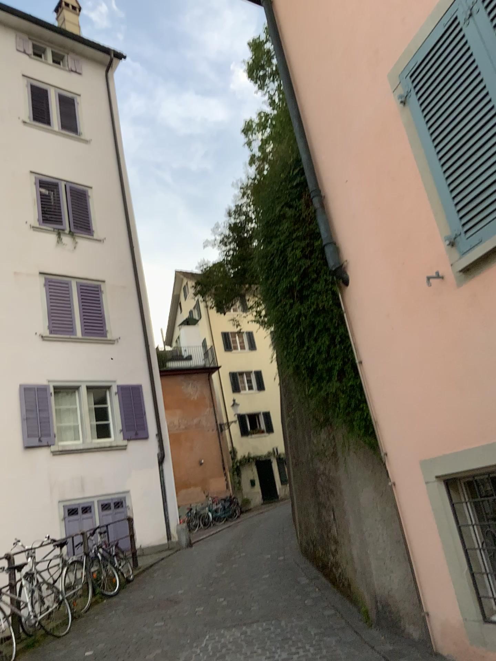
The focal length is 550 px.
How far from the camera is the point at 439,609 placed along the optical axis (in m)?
3.93

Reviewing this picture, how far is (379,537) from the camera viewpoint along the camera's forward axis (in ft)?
15.2

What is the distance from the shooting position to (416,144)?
3.77 m

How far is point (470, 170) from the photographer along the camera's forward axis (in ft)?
11.0

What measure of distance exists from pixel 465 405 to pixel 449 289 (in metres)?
0.75

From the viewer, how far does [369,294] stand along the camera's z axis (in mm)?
4496

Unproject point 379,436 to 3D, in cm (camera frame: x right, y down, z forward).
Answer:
(107, 88, 454)

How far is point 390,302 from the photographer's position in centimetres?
422

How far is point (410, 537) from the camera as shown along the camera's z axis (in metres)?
4.20

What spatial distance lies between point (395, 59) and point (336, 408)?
282 centimetres

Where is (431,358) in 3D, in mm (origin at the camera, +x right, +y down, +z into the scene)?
(1250, 207, 3799)

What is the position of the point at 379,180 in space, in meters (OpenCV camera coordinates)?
(0.99, -1.13, 4.22)

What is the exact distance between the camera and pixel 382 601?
4.61m

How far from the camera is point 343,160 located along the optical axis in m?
4.70

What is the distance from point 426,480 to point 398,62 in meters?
2.97
